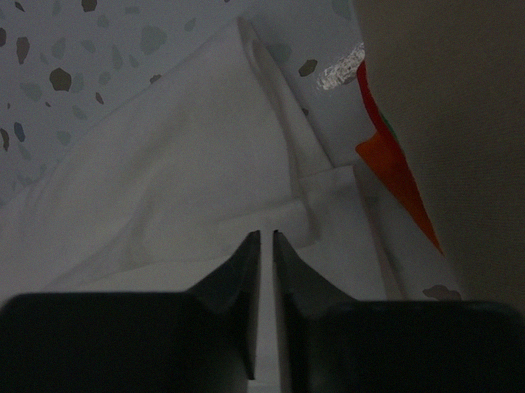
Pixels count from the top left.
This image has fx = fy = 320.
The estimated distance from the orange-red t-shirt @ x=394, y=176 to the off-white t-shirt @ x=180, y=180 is 13cm.
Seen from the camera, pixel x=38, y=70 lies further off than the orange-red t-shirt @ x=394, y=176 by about 8cm.
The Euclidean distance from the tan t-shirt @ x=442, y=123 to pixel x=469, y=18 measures 2cm.
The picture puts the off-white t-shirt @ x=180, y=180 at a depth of 21cm.
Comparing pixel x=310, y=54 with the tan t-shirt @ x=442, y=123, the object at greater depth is pixel x=310, y=54.
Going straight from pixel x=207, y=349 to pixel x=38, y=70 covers 26cm.
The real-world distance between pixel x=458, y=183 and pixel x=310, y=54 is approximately 11cm.
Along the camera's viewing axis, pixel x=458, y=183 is 8cm out.
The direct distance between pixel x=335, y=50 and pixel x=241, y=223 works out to 11cm.
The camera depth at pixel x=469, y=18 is 6cm.
